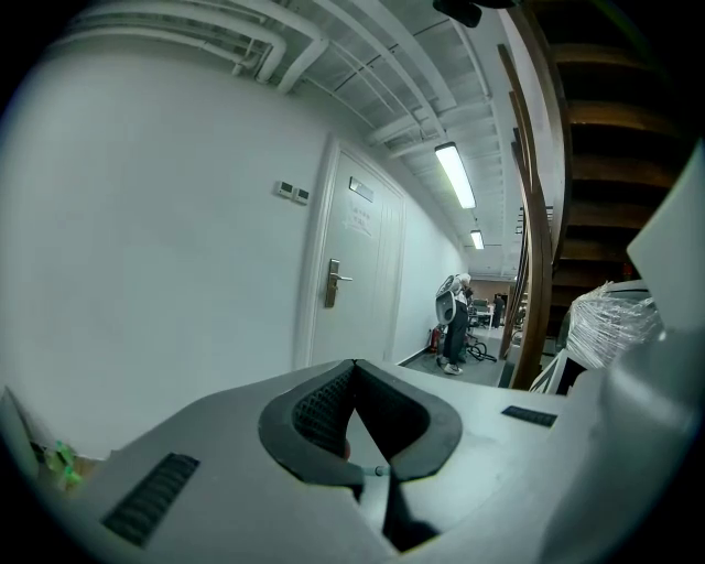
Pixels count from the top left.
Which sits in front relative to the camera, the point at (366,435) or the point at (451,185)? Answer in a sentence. Comparing the point at (366,435) and the point at (451,185), the smaller distance from the camera belongs to the point at (366,435).
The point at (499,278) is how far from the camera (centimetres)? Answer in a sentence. The depth of the point at (499,278) is 423.0 cm.
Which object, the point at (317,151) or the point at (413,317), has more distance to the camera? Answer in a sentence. As for the point at (317,151) and the point at (413,317), the farther away is the point at (413,317).
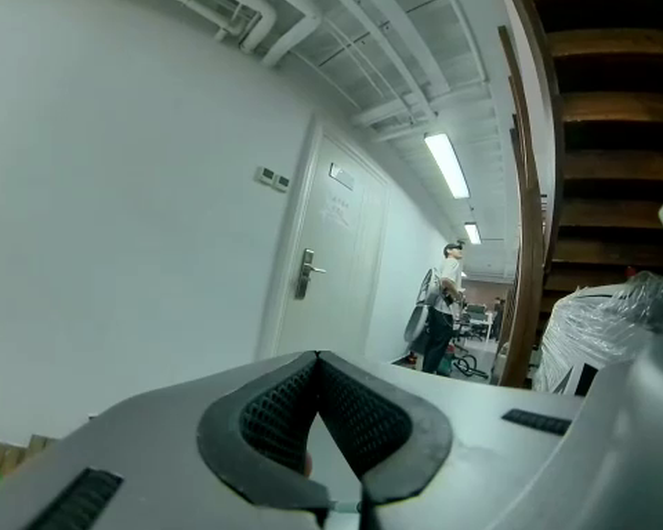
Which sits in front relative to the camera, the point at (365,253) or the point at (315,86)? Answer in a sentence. Comparing the point at (365,253) and the point at (315,86), the smaller distance from the camera belongs to the point at (315,86).
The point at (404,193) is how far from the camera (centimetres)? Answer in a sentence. The depth of the point at (404,193) is 266.1 cm.
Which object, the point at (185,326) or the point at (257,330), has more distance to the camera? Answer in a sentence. As for the point at (185,326) and the point at (257,330), the farther away is the point at (257,330).
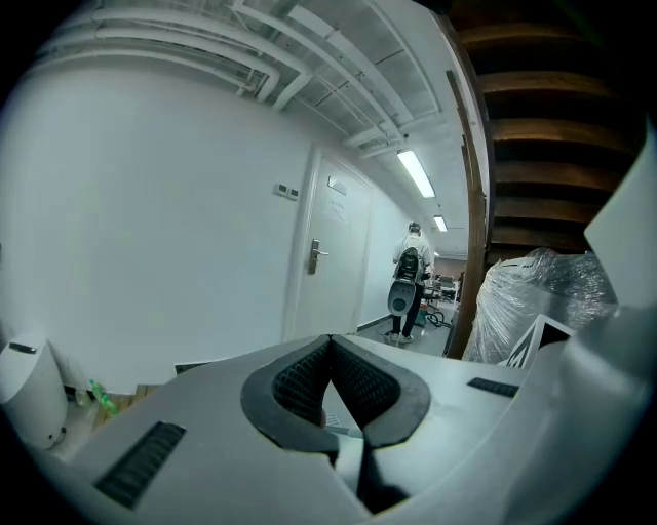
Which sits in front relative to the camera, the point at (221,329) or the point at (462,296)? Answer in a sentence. Comparing the point at (221,329) and the point at (462,296), the smaller distance from the camera belongs to the point at (221,329).
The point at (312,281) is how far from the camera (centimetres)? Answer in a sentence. The depth of the point at (312,281) is 164.6 cm.
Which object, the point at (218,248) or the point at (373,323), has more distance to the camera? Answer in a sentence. As for the point at (218,248) and the point at (373,323), the farther away is the point at (373,323).
